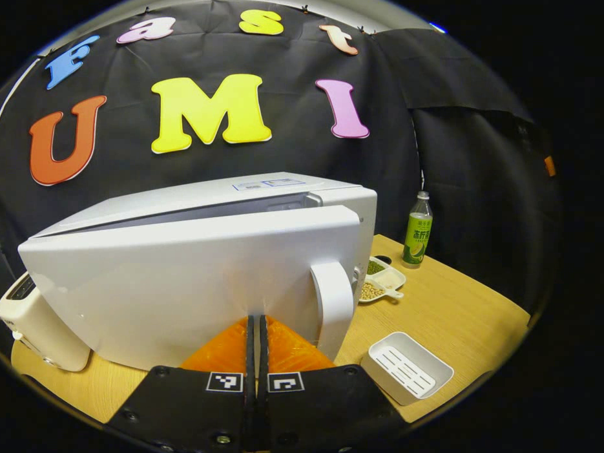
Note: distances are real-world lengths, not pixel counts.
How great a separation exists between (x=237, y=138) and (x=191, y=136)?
0.438 feet

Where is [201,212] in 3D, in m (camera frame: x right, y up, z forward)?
(-0.078, 0.013, 0.148)

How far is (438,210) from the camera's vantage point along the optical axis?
2.536 ft

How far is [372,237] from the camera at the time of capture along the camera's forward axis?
0.716 ft

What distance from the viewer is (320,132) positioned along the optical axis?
0.629 m

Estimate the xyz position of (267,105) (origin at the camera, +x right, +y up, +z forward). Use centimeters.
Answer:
(-8.8, 43.3, 53.8)

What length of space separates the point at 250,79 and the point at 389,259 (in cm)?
72.7

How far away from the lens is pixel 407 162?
80.2 cm

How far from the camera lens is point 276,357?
0.274ft

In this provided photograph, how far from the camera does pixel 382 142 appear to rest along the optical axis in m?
0.731

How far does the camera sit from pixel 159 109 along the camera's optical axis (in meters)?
0.382

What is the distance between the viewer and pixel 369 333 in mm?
280

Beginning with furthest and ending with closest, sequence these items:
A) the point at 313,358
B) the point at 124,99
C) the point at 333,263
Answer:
the point at 124,99 → the point at 333,263 → the point at 313,358

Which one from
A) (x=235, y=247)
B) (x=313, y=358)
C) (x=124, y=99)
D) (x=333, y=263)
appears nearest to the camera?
(x=313, y=358)

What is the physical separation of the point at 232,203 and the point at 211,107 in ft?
1.692

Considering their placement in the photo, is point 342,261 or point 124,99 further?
point 124,99

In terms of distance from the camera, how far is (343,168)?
68.9 cm

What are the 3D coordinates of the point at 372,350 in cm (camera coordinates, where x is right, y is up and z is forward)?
(10.9, -19.2, 22.9)

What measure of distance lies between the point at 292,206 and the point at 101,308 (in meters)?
0.195

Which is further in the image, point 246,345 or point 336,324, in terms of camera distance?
point 336,324

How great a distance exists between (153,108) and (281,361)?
0.665 m

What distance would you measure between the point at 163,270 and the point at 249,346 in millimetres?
72
